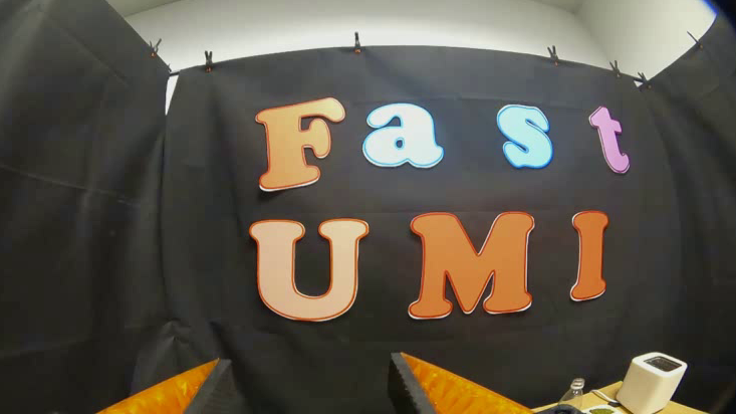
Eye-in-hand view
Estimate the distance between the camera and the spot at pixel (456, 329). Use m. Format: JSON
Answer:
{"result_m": 0.74}
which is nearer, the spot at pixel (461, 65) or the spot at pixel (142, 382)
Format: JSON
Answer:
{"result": "spot at pixel (142, 382)"}
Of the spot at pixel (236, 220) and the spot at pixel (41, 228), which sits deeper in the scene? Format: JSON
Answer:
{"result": "spot at pixel (236, 220)"}
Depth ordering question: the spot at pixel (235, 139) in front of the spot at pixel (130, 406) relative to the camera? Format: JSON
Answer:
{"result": false}
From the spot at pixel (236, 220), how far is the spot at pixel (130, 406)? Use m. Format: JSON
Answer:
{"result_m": 0.80}
